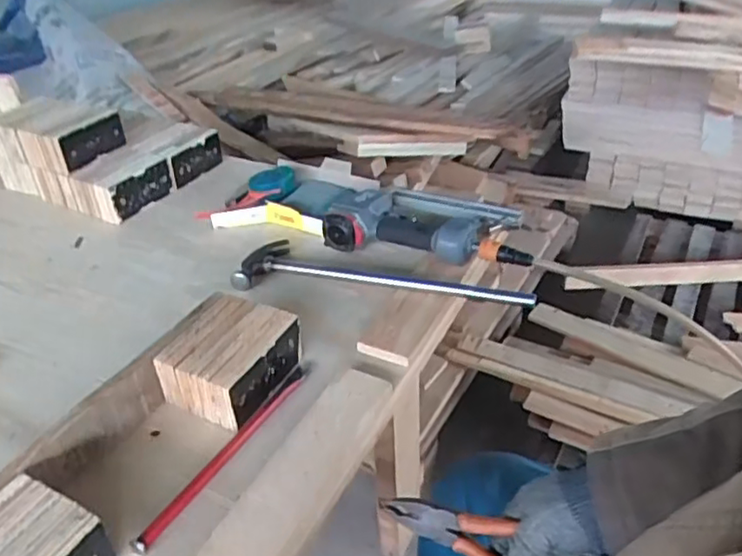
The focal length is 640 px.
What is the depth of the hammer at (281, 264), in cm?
78.5
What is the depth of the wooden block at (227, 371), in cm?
64.5
